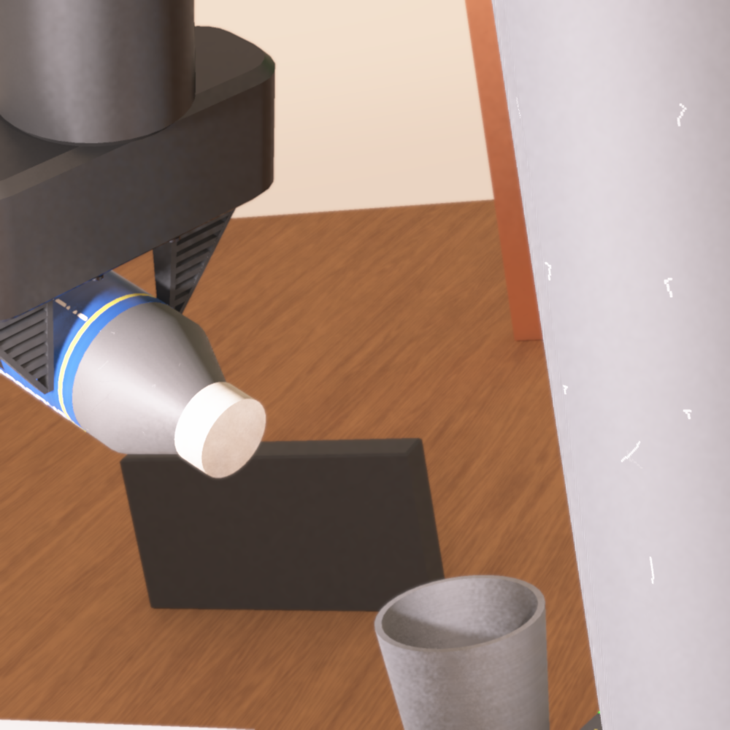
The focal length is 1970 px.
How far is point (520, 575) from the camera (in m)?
3.032
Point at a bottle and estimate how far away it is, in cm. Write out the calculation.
Pixel: (145, 379)
Edge pixels: (53, 316), (252, 455)
Apparent size = √((252 - 53)² + (455 - 316)²) = 243 px
Actual size ≈ 8.4 cm
Distance = focal length × actual size / apparent size = 1970 × 8.4 / 243 = 68.1 cm
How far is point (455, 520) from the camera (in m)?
3.280
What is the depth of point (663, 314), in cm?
25.0
